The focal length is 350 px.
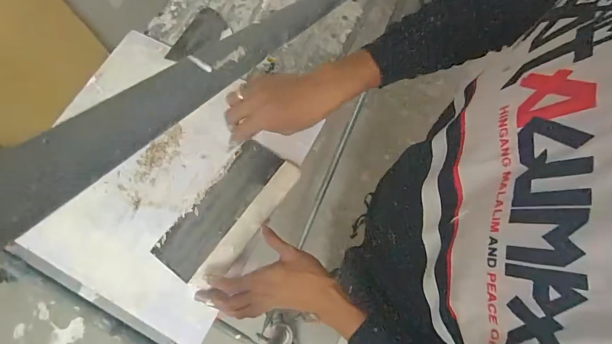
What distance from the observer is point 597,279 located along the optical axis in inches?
7.75

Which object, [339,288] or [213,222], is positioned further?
[213,222]

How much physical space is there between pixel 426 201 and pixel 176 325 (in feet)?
1.336

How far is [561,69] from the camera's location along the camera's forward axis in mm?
247

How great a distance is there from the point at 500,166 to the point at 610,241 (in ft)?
0.328

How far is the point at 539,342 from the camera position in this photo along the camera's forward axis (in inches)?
8.59

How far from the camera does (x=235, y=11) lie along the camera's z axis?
710 millimetres

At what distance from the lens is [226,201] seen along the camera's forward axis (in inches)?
22.92

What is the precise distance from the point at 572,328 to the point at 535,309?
0.079 feet

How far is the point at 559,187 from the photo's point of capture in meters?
0.230

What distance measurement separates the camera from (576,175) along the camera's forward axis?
0.723 feet

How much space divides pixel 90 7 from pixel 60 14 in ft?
0.437

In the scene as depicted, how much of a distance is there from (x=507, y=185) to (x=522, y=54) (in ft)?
0.371

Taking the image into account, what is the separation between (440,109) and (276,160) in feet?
4.091

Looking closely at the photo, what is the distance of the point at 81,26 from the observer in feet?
5.484

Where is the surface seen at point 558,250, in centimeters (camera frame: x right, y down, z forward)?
(15.8, 4.9, 21.9)

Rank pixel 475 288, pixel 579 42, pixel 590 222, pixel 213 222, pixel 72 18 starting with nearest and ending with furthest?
pixel 590 222
pixel 579 42
pixel 475 288
pixel 213 222
pixel 72 18

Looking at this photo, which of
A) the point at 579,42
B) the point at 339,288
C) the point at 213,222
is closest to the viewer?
the point at 579,42

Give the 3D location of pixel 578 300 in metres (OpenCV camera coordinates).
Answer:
(0.159, 0.075, 0.204)

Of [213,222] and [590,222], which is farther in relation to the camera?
[213,222]

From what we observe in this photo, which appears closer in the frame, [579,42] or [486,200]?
[579,42]

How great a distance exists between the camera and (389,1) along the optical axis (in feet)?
2.631

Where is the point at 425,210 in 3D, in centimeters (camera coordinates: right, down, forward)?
(13.2, 4.3, 38.8)
